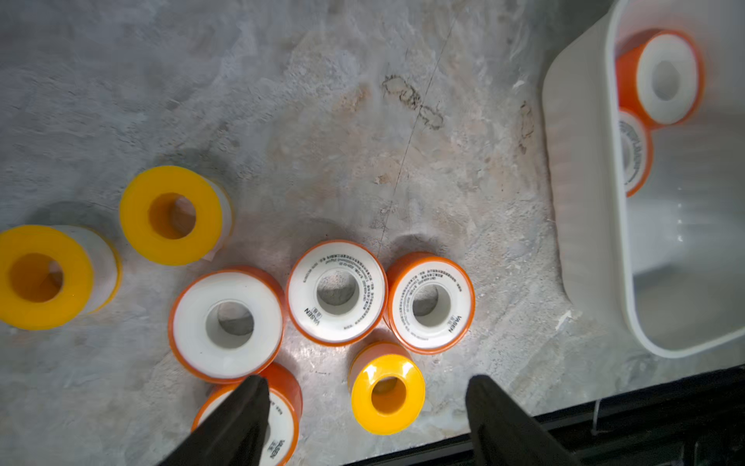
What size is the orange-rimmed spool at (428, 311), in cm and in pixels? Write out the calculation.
Real size ~ 7.4 cm
Edge pixels: (425, 353), (434, 254)
Apparent size = sqrt((434 - 425)**2 + (353 - 254)**2) = 99 px
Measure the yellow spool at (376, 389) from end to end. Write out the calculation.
Real size ~ 5.9 cm
Edge pixels: (351, 394), (424, 380)
Apparent size = sqrt((424 - 351)**2 + (394 - 380)**2) = 74 px
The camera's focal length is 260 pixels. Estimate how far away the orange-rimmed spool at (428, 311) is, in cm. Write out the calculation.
Distance from the camera = focal length * real size / apparent size = 260 * 7.4 / 99 = 19.4 cm
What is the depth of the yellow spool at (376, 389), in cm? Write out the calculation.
Distance from the camera = focal length * real size / apparent size = 260 * 5.9 / 74 = 20.7 cm
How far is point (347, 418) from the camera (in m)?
0.23
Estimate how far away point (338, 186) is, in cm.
21.3
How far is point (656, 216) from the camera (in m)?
0.25
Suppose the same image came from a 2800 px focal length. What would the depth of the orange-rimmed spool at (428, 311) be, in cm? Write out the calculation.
Distance from the camera = focal length * real size / apparent size = 2800 * 7.4 / 99 = 209.3 cm
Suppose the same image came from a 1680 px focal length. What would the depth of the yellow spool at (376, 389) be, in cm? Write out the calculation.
Distance from the camera = focal length * real size / apparent size = 1680 * 5.9 / 74 = 133.9 cm
